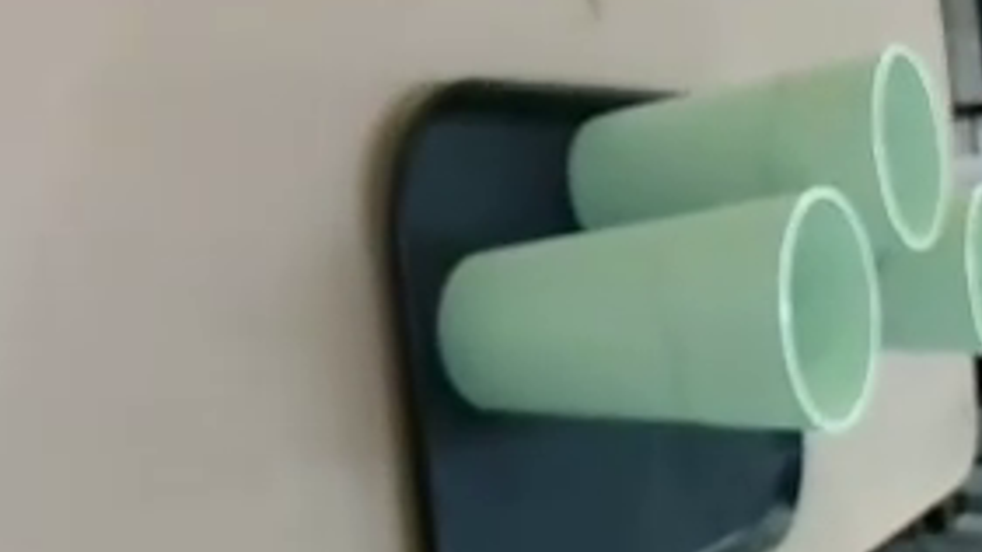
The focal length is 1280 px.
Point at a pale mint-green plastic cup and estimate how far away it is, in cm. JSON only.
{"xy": [721, 316], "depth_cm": 43.2}
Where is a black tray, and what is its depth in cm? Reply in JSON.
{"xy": [564, 525], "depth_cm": 58.5}
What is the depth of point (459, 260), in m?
0.530
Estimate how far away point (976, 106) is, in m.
3.374
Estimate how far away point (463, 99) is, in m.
0.523
